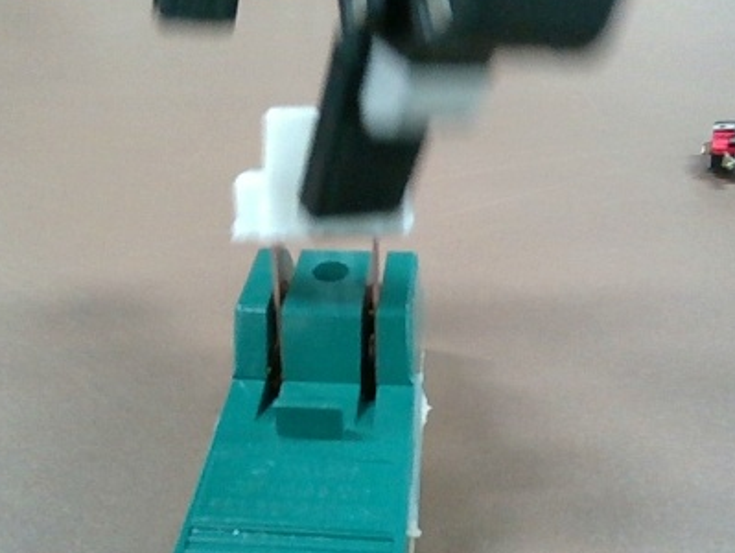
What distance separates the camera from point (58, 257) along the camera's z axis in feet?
0.890

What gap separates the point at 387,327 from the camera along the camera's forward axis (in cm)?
16.0

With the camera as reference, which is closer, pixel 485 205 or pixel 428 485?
pixel 428 485

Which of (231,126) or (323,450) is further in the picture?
(231,126)

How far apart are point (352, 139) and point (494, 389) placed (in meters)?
0.100

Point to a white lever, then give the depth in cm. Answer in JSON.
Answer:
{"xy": [291, 198], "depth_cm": 15.5}

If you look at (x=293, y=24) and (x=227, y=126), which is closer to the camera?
(x=227, y=126)

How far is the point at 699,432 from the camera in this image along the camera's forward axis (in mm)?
193

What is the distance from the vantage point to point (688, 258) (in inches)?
10.51

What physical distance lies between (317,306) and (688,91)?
338 mm

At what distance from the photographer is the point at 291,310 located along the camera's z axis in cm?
16.0

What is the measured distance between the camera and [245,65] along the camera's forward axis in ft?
1.504

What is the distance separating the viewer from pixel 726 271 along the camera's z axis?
0.259 metres

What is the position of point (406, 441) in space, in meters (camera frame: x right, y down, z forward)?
(0.008, 0.035, 0.147)

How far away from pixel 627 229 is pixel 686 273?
0.111ft

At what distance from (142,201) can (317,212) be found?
18.3 centimetres

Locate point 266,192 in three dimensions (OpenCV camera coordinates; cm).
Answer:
(-2.2, -1.8, 15.8)

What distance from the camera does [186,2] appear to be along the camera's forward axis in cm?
20.6
